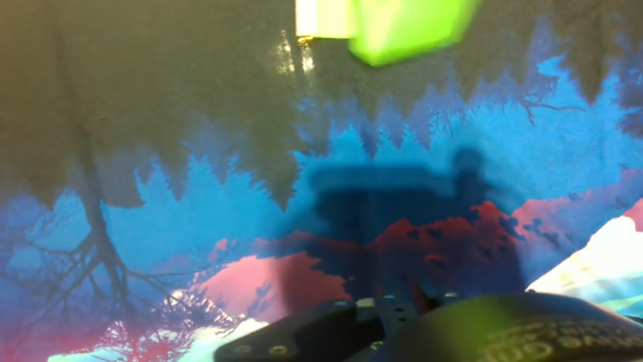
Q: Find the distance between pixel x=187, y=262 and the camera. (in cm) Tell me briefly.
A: Around 39.7cm.
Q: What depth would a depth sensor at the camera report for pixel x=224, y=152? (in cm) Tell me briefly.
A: Roughly 38.3cm from the viewpoint.
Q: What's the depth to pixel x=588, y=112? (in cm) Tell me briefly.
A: Maybe 39.5cm.
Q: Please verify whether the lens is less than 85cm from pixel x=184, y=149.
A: yes
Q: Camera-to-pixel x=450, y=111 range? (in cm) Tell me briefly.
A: Depth: 38.8cm.
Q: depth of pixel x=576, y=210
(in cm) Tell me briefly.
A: 41.1cm, roughly.
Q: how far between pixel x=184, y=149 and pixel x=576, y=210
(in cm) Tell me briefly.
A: 34.9cm
